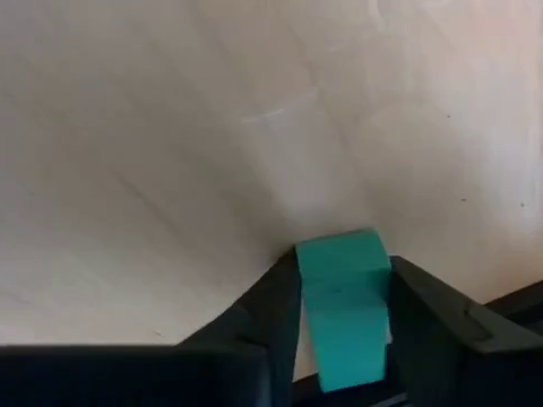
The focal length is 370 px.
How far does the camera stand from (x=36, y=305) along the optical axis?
9.7 centimetres

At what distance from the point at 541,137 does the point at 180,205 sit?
0.084m

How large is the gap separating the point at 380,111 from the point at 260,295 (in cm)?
4.5

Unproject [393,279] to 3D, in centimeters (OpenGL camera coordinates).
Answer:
(3.0, -1.9, -8.8)

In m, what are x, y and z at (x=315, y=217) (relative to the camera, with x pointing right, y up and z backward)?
(0.011, -0.003, -0.088)

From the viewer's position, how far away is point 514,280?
0.369 ft

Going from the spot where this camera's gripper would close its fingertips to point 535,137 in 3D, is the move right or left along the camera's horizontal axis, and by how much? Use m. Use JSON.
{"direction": "right", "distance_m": 0.040}

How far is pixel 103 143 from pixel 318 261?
54 millimetres

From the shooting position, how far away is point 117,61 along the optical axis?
63 mm

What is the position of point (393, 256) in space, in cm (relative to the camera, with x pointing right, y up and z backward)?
(3.4, -1.5, -10.0)

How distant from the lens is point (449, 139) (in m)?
0.077

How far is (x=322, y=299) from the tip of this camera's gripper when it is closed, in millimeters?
17

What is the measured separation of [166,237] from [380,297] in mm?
56

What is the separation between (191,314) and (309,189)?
0.170 feet

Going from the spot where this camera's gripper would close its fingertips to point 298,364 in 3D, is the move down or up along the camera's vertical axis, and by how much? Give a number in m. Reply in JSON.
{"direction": "down", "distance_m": 0.038}

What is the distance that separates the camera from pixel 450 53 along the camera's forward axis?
0.215 feet

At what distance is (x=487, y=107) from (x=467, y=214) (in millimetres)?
31

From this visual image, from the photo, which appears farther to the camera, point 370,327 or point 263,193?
point 370,327

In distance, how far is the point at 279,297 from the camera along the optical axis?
0.249ft

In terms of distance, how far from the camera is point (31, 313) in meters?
0.098

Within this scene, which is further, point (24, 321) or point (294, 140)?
point (24, 321)

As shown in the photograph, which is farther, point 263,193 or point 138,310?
point 138,310

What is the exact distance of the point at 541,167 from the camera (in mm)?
85

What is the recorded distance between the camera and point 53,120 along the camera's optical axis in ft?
0.223

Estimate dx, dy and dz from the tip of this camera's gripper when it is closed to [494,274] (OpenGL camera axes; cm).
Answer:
(5.0, -0.4, -0.2)
